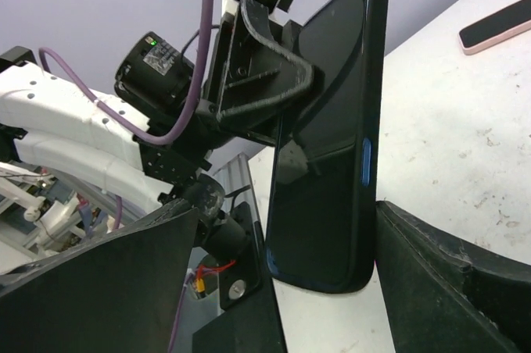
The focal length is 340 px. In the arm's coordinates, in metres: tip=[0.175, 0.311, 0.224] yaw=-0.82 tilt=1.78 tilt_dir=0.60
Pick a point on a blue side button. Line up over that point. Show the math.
Blue side button: pixel (366, 162)
Spot straight below the gripper: (302, 229)
Error right in the picture ≈ 0.041 m
Error up in the picture ≈ 0.001 m
Picture right, in the arm's axes = (cos(yaw), sin(yaw)) = (cos(-0.82), sin(-0.82)) = (0.682, -0.731)
Picture up, in the arm's axes = (-sin(yaw), cos(yaw)) = (0.731, 0.682)
Move = error right × picture right + error up × picture up = 0.041 × (0.682, -0.731) + 0.001 × (0.731, 0.682) = (0.029, -0.029) m
Target = tip + move = (0.175, 0.311) + (0.029, -0.029) = (0.204, 0.282) m
Length of the move = √(0.029² + (-0.029)²) = 0.041 m
Lined up already (within 0.02 m)? 0.041 ≥ 0.02, so no
